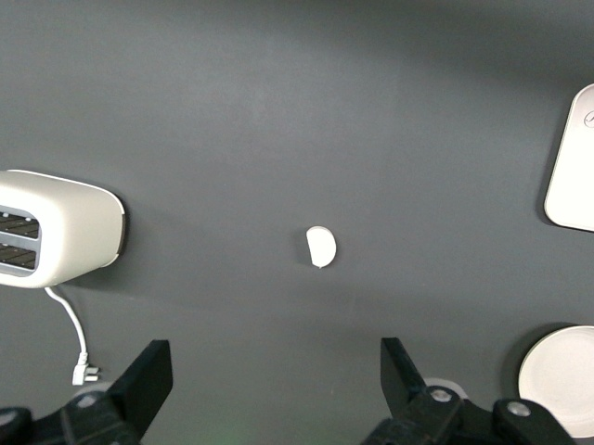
[INFO] estimated depth of the spot at (439,372): 62 centimetres
[INFO] the spot at (189,343) z-depth: 64 centimetres
[INFO] pixel of the toaster: (56,226)
